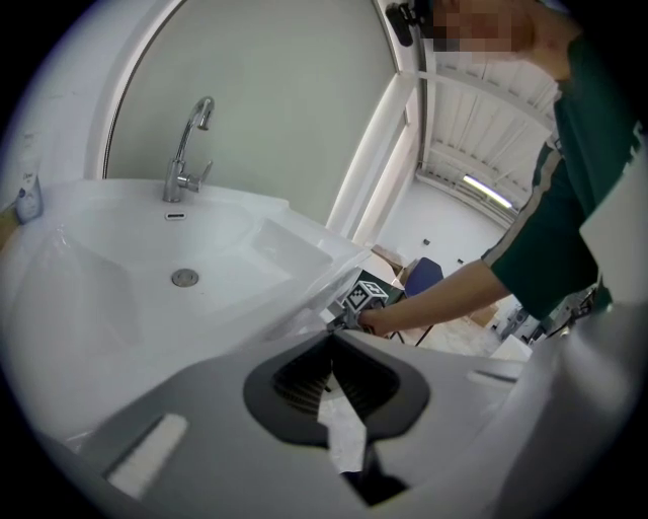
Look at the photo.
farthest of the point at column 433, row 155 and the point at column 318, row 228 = point at column 433, row 155
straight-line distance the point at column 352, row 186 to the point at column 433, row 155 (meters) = 2.58
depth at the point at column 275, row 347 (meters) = 0.08
